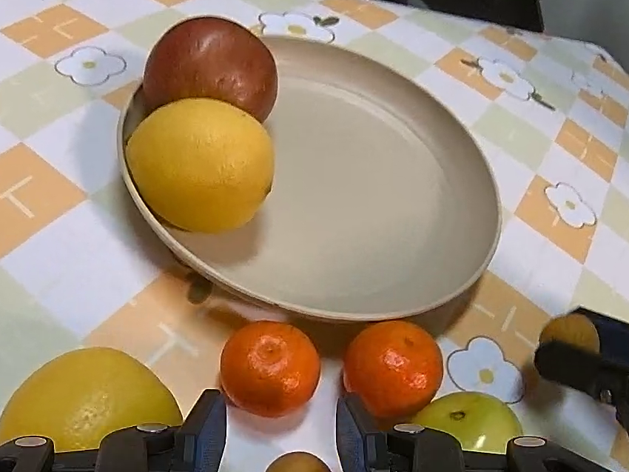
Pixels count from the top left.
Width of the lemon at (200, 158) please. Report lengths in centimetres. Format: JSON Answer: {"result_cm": 6.0}
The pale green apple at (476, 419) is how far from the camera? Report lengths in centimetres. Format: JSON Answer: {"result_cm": 18.0}
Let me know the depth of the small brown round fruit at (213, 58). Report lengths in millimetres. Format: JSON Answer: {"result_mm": 235}
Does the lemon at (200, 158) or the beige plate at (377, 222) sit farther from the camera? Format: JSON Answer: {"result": "beige plate"}
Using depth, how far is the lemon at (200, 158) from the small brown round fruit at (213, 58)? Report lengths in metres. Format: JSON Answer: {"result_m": 0.057}
